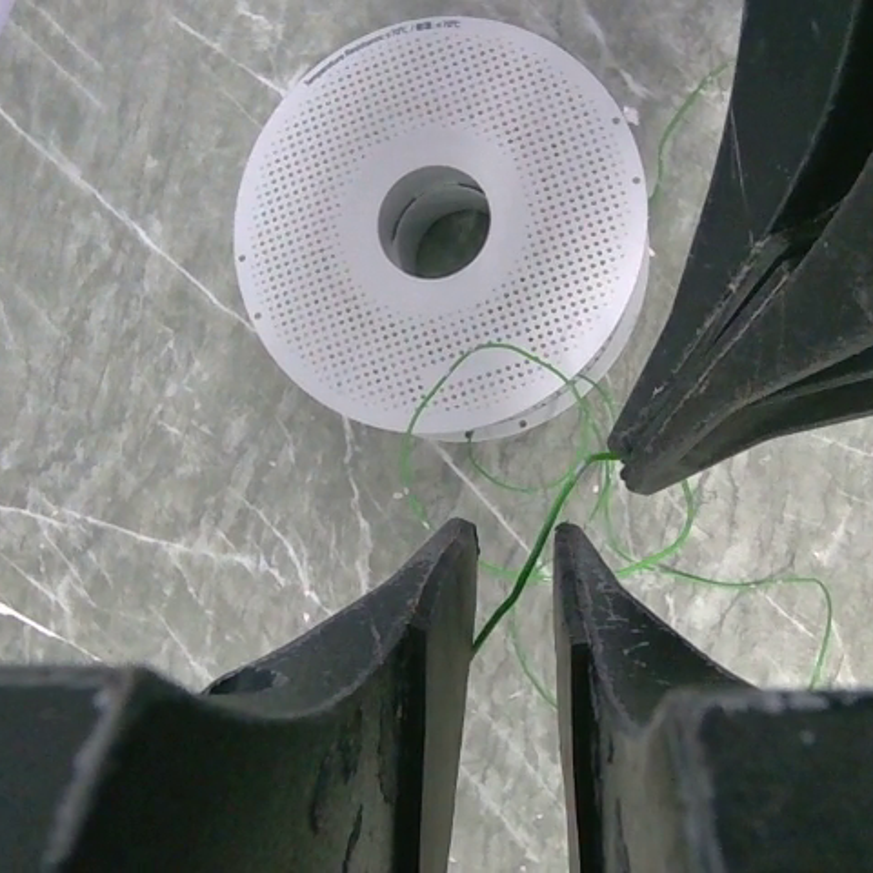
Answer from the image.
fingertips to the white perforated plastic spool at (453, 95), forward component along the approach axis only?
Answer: About 27.9 centimetres.
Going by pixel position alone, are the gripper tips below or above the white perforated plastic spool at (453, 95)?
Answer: The gripper tips appear below the white perforated plastic spool at (453, 95) in the image.
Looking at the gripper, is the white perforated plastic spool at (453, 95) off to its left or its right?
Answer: Easy: left.
